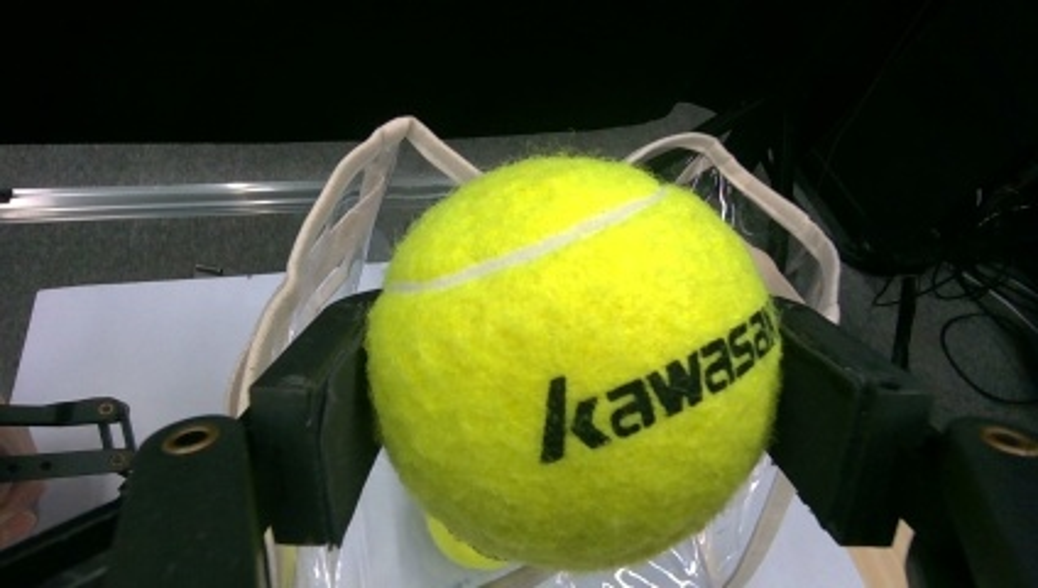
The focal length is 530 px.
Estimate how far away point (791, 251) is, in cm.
145.3
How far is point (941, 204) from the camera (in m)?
1.292
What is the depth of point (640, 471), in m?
0.069
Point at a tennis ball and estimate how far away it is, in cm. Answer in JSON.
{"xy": [574, 349], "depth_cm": 6.6}
